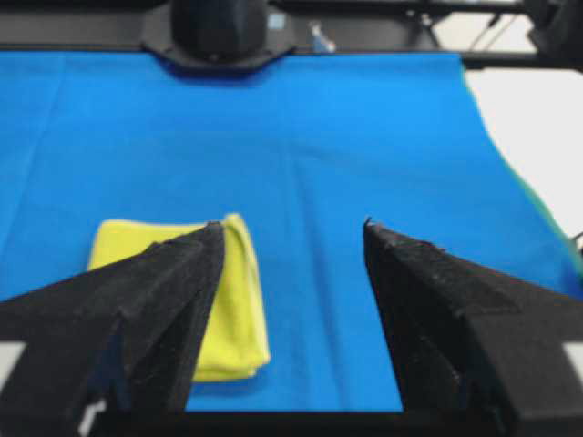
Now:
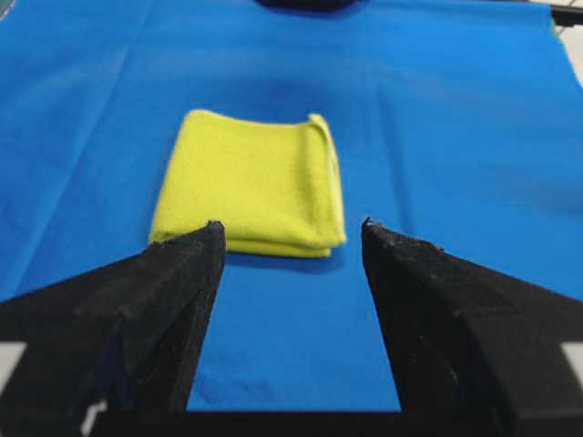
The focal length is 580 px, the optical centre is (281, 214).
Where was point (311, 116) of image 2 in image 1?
[228, 216]
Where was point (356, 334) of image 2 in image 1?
out of view
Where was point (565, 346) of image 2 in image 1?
on the gripper
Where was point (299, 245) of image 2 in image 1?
[222, 369]
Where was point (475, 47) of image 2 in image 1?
[389, 107]
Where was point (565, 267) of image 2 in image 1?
hidden
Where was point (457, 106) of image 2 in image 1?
[375, 178]
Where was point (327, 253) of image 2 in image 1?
[252, 373]
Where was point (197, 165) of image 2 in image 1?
hidden
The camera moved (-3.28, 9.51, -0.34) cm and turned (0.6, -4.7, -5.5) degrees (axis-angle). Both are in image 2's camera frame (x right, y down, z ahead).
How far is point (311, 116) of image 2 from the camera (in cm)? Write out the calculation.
Same point in image 1: (228, 216)
Lens distortion: small
Without the rotation = (228, 216) rotated by (-0.6, 4.7, 5.5) degrees = (275, 219)
Disparity in y = 219 − 116 = 103 px
Pixels from centre = 219 − 214 = 5 px
Depth = (focal length × move down − pixels from centre × move ahead) ÷ disparity = (580 × 9.51 − 5 × (-0.34)) ÷ 103 = (5515.8 − (-1.7)) ÷ 103 = 5517.5 ÷ 103 = 53.6 cm
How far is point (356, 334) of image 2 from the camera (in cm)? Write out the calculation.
Same point in image 1: out of view, so can't triangulate
Depth by eye ≈ 40.5 cm
